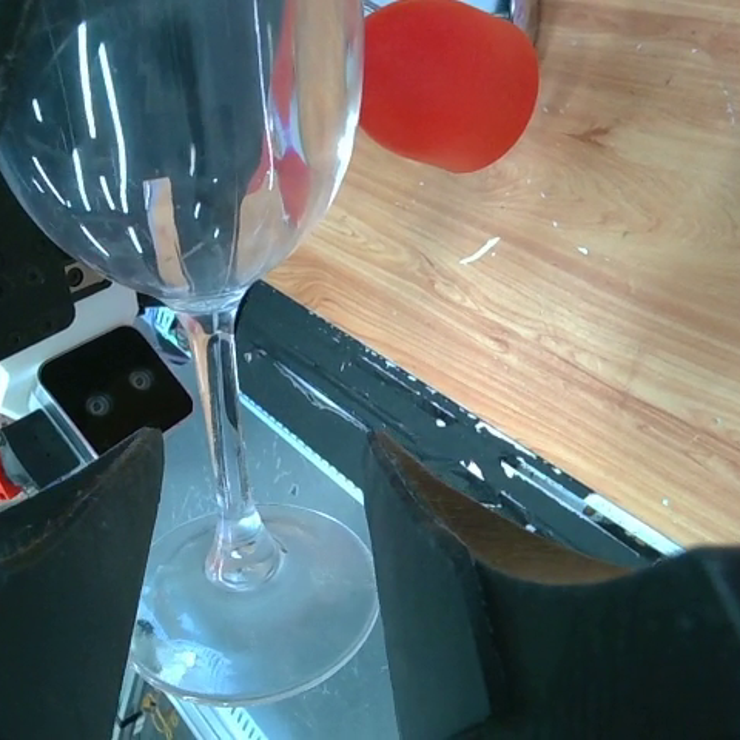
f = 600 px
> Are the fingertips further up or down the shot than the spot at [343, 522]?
up
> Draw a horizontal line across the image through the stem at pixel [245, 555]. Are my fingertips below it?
no
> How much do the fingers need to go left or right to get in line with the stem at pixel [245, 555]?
0.4 centimeters to the left
